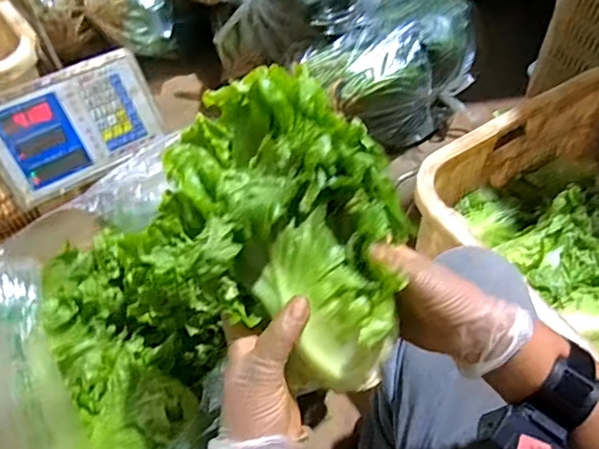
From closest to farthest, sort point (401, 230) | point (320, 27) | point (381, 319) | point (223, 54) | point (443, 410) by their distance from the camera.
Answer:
point (381, 319) < point (401, 230) < point (443, 410) < point (320, 27) < point (223, 54)

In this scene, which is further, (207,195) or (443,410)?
(443,410)

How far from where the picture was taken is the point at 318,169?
344 mm

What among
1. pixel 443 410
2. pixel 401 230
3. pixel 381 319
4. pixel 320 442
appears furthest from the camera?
pixel 320 442

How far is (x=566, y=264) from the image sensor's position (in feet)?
2.240

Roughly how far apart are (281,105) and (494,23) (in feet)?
4.042

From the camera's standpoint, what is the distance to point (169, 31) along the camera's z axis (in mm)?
1231

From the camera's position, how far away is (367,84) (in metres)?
1.029

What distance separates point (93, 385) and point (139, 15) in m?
0.984

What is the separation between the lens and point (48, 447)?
361 millimetres

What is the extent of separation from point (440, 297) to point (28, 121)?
618 millimetres

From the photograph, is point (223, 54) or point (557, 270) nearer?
point (557, 270)

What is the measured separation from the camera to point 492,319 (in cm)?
35.7

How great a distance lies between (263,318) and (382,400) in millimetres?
275

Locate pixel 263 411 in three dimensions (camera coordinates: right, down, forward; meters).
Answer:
(-0.022, 0.115, 0.306)

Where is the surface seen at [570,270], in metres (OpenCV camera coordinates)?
(0.367, 0.064, 0.679)

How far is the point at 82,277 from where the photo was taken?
2.148 feet

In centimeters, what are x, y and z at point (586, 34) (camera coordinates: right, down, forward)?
(50.1, -32.8, 90.0)

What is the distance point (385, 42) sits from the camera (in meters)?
1.047

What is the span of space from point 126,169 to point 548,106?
622 mm

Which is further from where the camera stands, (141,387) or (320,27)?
(320,27)

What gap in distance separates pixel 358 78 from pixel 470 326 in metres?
0.766

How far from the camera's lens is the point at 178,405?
1.679ft
